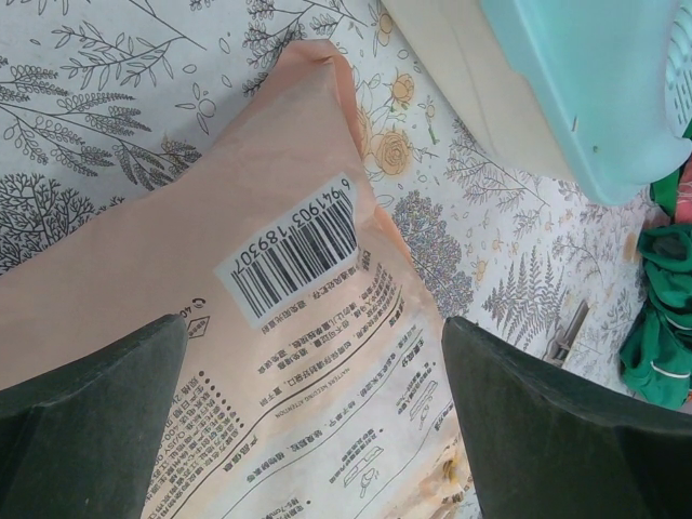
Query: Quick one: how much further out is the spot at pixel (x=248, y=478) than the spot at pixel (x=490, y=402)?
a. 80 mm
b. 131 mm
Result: a
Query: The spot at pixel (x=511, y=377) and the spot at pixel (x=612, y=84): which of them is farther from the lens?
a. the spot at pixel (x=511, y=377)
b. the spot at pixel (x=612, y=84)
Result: b
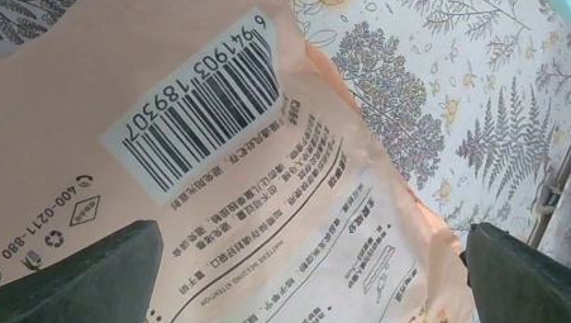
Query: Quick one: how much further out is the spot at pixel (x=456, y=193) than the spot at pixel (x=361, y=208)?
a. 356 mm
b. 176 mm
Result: b
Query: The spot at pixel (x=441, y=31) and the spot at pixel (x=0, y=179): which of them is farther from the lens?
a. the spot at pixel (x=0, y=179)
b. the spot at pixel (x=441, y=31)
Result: b
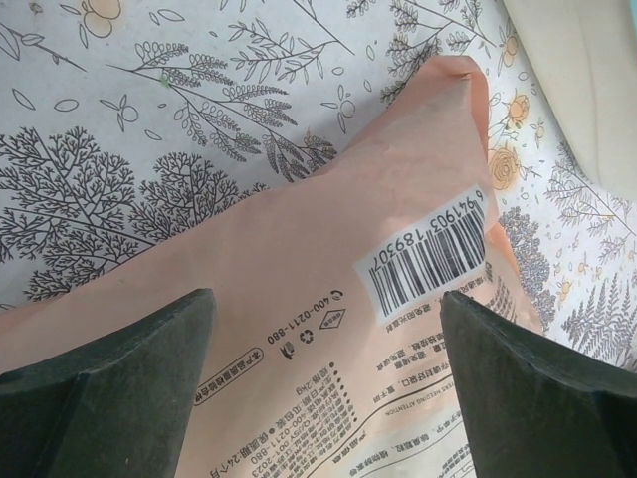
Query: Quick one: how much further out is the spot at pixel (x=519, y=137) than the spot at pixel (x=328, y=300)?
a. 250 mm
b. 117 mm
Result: b
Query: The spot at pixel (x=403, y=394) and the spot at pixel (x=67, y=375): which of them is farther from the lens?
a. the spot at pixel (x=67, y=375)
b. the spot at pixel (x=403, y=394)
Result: b
